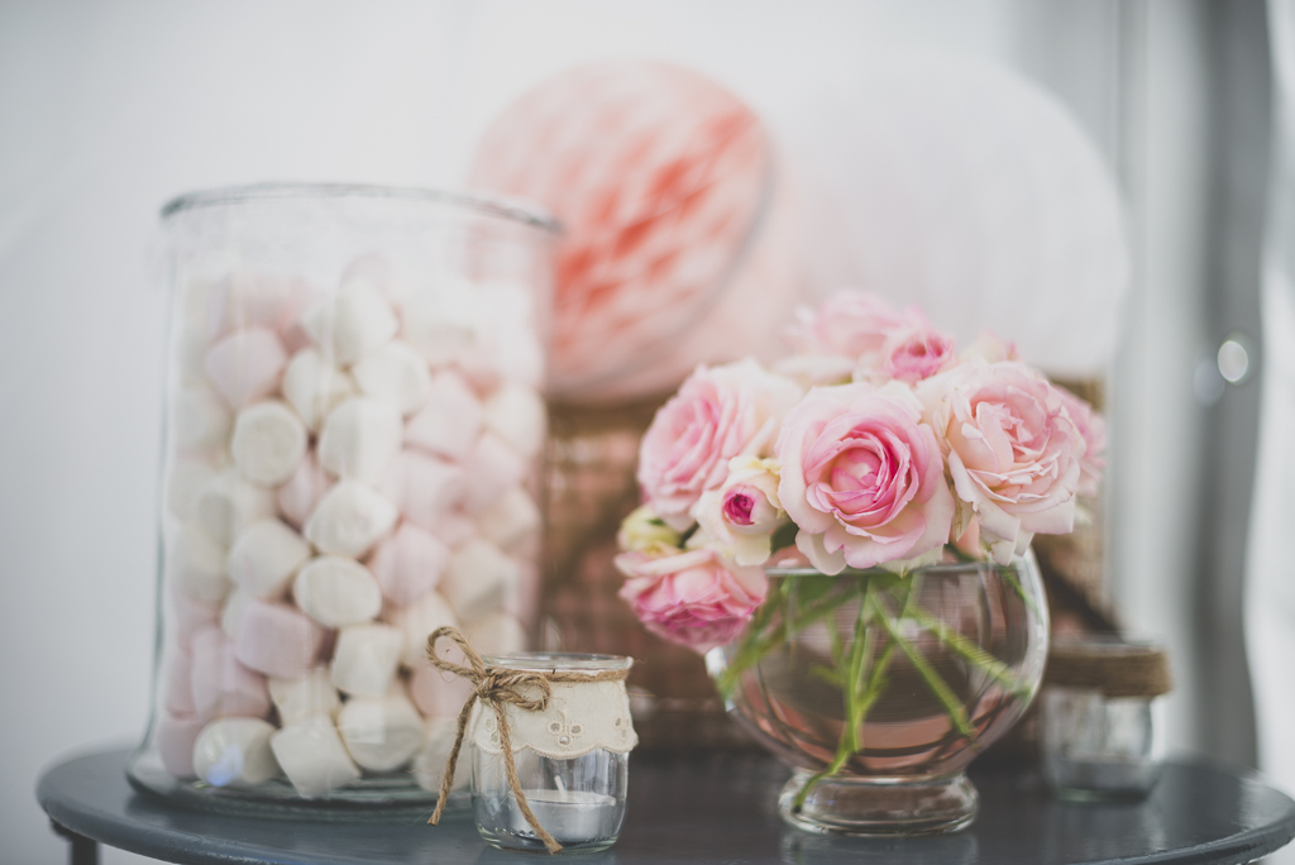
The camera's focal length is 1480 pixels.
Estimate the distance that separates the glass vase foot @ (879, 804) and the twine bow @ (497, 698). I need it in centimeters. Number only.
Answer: 16.8
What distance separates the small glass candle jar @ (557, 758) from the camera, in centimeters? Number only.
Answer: 55.3
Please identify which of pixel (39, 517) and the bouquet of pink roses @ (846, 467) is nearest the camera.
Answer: bouquet of pink roses @ (846, 467)
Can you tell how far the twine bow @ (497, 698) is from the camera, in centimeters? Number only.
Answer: 55.9
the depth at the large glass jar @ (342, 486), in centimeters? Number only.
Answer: 62.0
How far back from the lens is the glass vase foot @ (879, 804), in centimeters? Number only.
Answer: 60.8
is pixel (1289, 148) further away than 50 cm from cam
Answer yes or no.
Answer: yes
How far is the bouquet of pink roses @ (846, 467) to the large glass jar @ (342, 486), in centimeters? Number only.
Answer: 21.3
